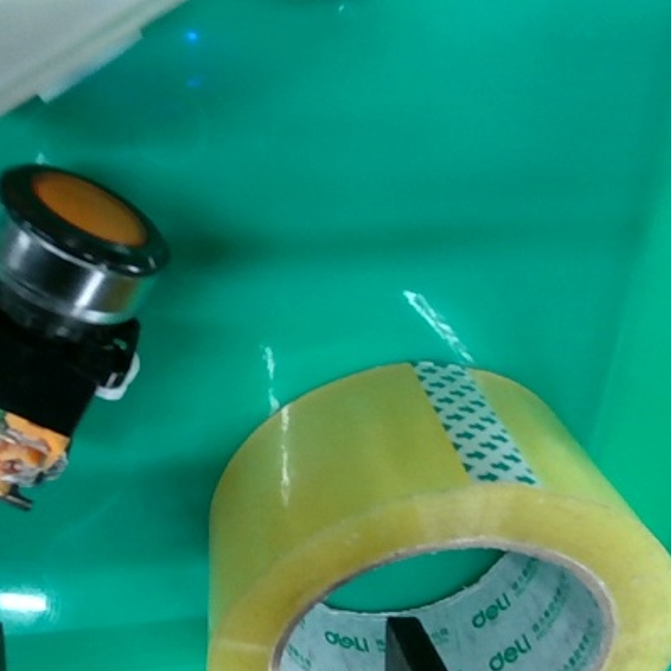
Query: If y grows downward from the top of the photo, does the orange push button seen at (69, 245) have a smaller y than the tape seen at (445, 542)?
Result: yes
Query: If the frame stays fixed, which way must the picture move to put the orange push button seen at (69, 245) in the centre, right or left?
Result: right
Query: Putting the tape seen at (445, 542) into the spot the orange push button seen at (69, 245) currently occupies means moving it which way in the image, left or right?
Result: left
